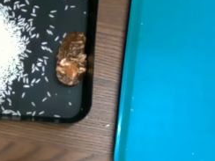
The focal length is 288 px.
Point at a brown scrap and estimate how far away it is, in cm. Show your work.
Position in the image: (72, 56)
Opposite edges: (71, 32), (71, 85)
Apparent span = 85 - 32 = 53 px
Real span: about 6.0 cm
Distance = focal length * real span / apparent span = 288 * 6.0 / 53 = 32.6 cm
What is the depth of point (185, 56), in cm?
36.4
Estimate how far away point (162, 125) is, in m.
0.346
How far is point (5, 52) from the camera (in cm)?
33.4
